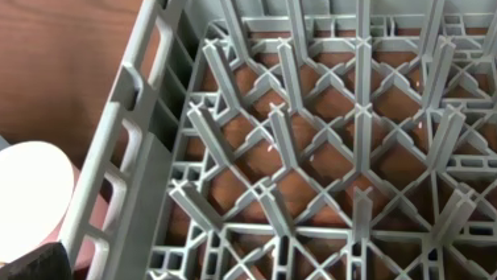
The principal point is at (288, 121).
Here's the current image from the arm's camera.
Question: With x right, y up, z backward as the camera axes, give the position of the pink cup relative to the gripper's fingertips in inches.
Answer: (-6.7, -0.6, -6.6)

